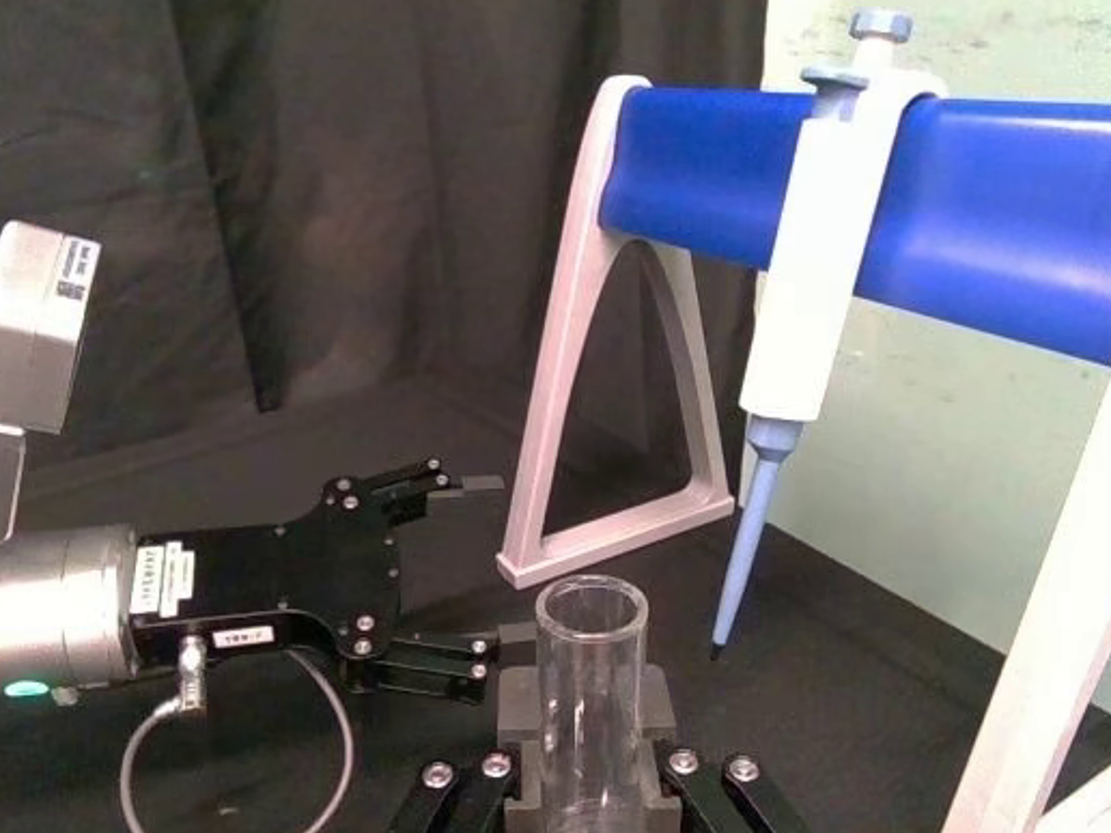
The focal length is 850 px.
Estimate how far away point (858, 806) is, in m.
0.364
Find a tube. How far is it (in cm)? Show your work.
Pixel: (593, 614)
Endpoints: (543, 721), (640, 721)
Apparent span = 640 − 543 = 97 px
True span ≈ 1.6 cm
Distance from the camera = focal length × true span / apparent span = 850 × 1.6 / 97 = 14.0 cm
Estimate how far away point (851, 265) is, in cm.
29.0
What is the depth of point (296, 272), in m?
0.740
